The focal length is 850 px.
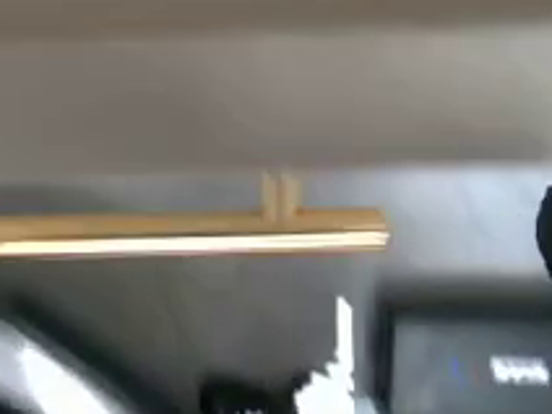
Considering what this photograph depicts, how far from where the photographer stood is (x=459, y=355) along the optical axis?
0.706 metres

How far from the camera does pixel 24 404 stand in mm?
435

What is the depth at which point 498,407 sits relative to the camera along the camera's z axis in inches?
28.32

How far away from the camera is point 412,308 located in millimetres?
712

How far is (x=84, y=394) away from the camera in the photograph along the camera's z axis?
0.448m

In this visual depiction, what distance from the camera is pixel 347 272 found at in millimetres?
711

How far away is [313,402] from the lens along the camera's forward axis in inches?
28.79

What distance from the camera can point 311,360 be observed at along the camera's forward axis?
0.727 meters

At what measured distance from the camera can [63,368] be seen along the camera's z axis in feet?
1.467
